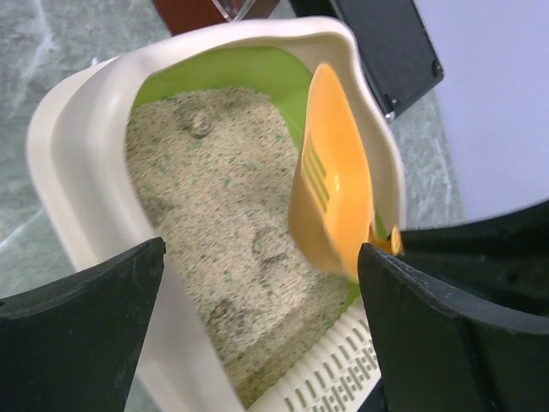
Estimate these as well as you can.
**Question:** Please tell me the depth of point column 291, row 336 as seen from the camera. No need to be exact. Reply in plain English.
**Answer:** Point column 291, row 336 sits 0.38 meters from the camera.

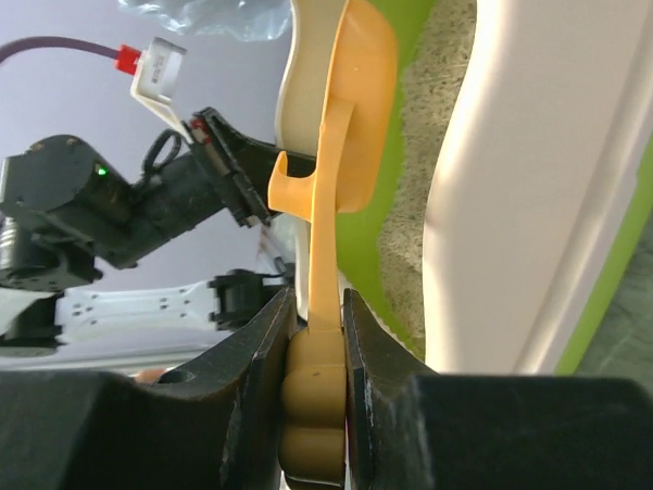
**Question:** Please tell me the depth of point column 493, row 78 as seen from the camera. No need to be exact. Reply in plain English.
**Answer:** Point column 493, row 78 sits 0.15 meters from the camera.

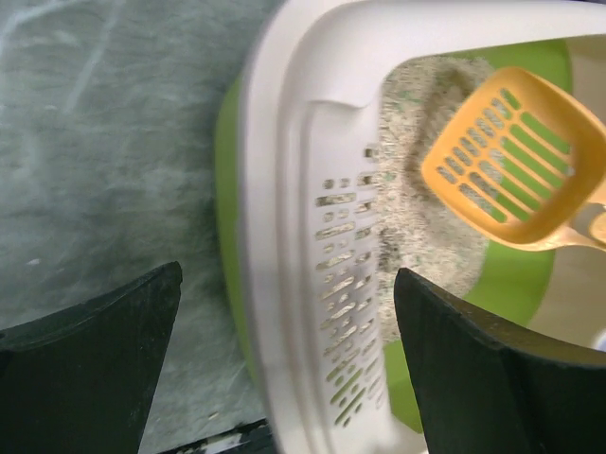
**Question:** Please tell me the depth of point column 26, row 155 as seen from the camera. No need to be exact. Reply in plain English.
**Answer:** Point column 26, row 155 sits 0.16 meters from the camera.

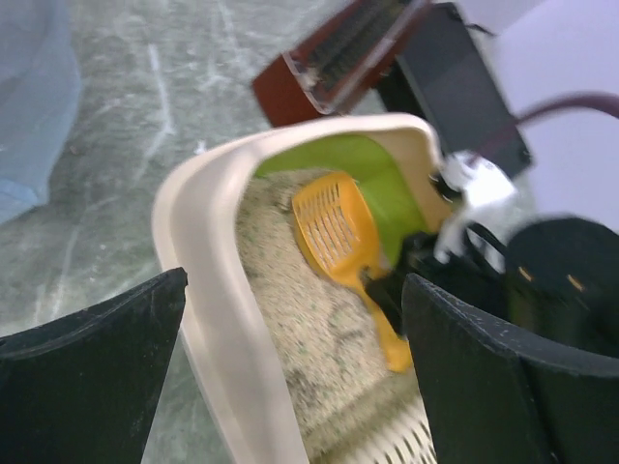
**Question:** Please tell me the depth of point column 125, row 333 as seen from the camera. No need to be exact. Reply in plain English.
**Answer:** Point column 125, row 333 sits 0.10 meters from the camera.

